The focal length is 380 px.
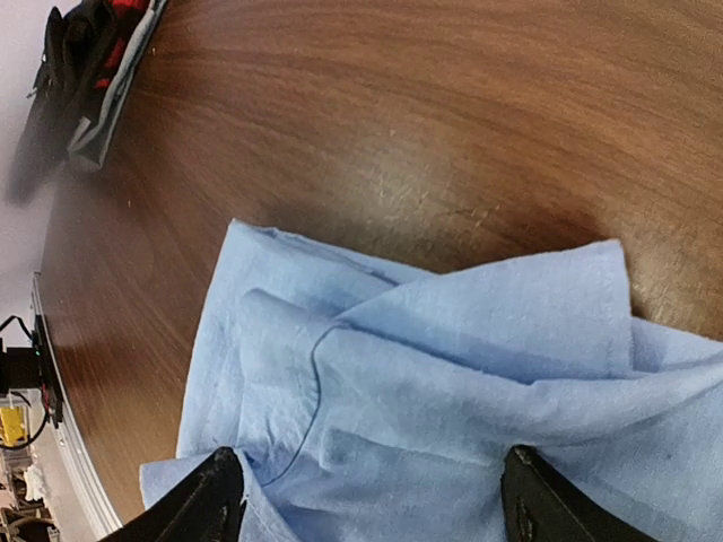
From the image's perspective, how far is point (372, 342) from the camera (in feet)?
0.343

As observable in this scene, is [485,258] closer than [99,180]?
Yes

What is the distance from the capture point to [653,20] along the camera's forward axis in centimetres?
7.8

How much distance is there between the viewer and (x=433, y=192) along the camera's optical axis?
11.8cm

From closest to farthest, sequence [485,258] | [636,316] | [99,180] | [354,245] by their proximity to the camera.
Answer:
[636,316] < [485,258] < [354,245] < [99,180]

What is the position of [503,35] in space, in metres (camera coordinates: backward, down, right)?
(-0.107, -0.078, 0.046)

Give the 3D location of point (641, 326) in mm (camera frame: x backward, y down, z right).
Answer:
(-79, 15, 69)

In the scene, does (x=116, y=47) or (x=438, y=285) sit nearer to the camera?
(x=438, y=285)

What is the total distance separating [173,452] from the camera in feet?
0.638

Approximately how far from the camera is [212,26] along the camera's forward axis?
0.699 feet

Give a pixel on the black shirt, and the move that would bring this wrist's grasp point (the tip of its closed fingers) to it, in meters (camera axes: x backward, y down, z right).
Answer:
[85,62], offset (-0.160, -0.246, -0.263)

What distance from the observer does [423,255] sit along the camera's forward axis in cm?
11.8

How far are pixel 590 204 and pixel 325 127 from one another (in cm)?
10.1

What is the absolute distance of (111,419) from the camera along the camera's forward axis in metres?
0.257

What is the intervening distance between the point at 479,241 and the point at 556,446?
0.062 metres

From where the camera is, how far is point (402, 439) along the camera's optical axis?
0.331ft

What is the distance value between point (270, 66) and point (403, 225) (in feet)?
0.380

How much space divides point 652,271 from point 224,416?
15.2cm
